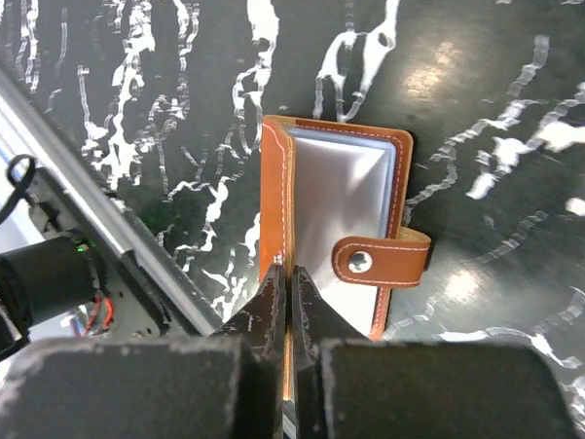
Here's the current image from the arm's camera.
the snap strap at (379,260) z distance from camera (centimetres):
15.7
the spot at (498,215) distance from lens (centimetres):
14.8
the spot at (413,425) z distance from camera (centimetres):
3.0
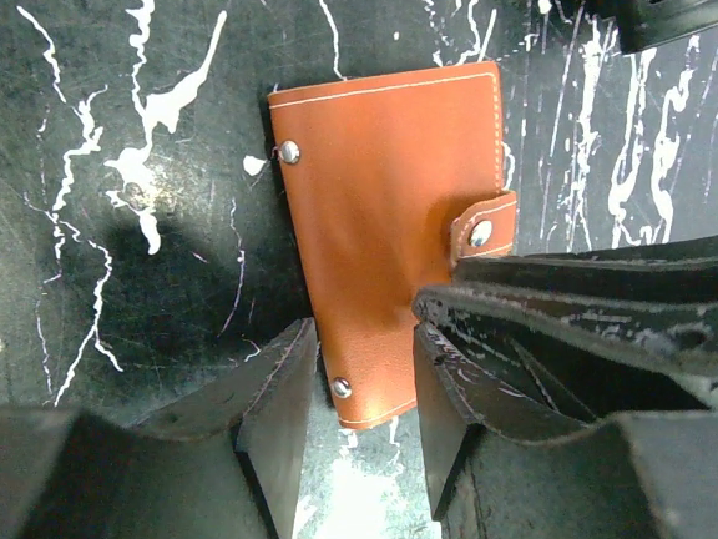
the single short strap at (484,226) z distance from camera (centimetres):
15.8
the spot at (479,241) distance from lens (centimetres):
15.8
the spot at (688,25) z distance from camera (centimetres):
16.6
